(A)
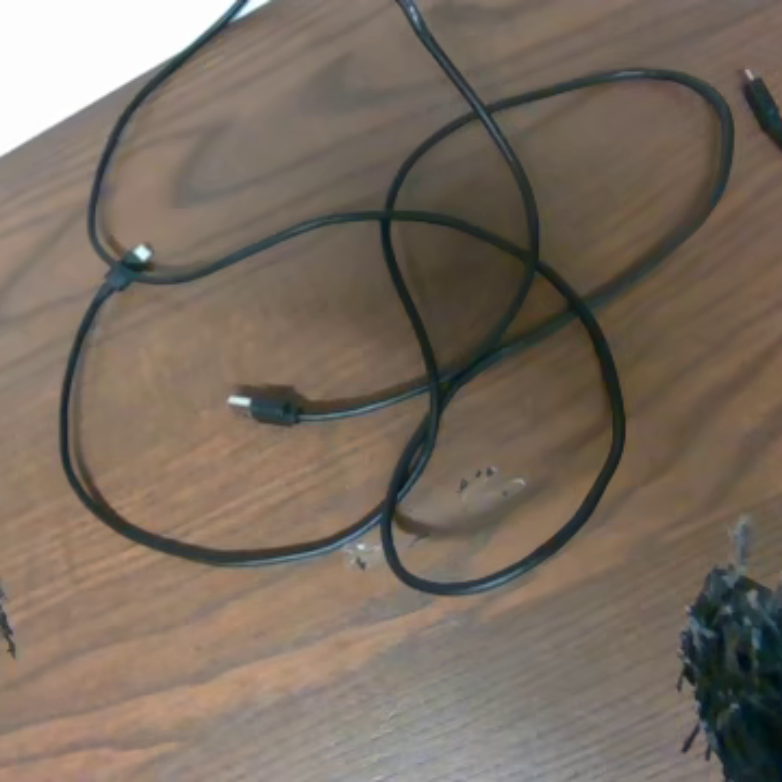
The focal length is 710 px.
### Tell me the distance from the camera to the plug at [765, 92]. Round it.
~30 cm.

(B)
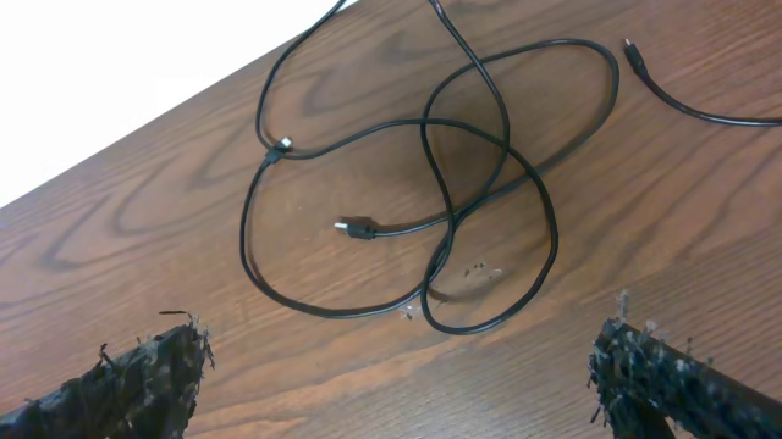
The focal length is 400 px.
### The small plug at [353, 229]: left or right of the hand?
Left.

